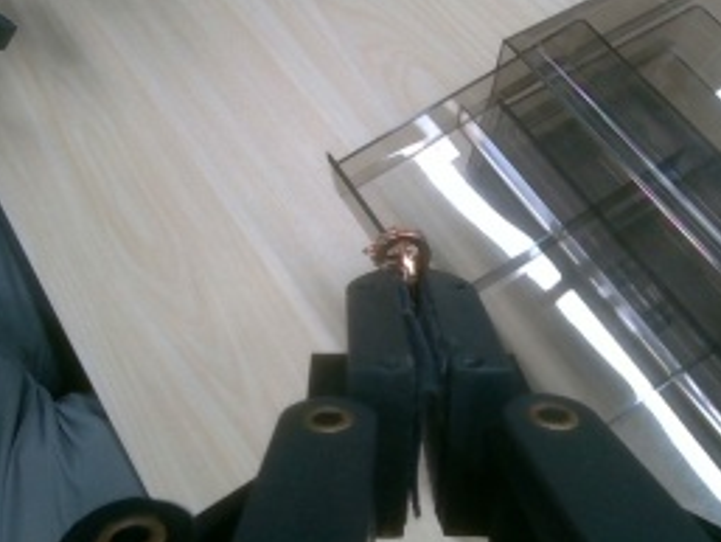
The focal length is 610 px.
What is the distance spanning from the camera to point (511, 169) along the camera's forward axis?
10.87 inches

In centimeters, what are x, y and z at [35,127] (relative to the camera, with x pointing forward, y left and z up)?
(37.6, 20.3, 8.9)

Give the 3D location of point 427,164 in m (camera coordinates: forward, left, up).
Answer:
(0.359, -0.039, 0.062)

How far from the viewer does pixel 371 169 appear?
0.270 metres

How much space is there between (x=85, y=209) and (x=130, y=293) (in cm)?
6.3

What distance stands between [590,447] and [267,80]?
36.2 cm

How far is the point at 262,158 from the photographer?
36.4 cm

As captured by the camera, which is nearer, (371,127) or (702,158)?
(702,158)

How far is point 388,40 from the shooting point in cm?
40.0

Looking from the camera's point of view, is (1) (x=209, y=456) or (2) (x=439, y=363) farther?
(1) (x=209, y=456)

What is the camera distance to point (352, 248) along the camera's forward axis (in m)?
0.339

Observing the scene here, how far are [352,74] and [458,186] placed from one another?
105mm

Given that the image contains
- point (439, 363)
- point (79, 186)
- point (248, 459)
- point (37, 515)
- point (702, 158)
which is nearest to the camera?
point (439, 363)

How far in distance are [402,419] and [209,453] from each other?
0.241 meters

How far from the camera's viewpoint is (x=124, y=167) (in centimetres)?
36.4

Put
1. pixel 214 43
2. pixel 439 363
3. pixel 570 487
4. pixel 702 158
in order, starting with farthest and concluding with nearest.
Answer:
1. pixel 214 43
2. pixel 702 158
3. pixel 439 363
4. pixel 570 487

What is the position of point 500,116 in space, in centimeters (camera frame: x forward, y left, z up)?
(27.7, -6.3, 7.0)

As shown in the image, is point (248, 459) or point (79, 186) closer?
point (248, 459)

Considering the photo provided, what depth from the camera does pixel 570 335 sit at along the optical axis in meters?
0.316

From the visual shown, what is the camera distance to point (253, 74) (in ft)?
1.281

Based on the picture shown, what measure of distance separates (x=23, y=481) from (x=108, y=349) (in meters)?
0.096

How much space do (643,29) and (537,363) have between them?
0.562ft

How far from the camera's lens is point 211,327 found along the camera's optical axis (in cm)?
32.2
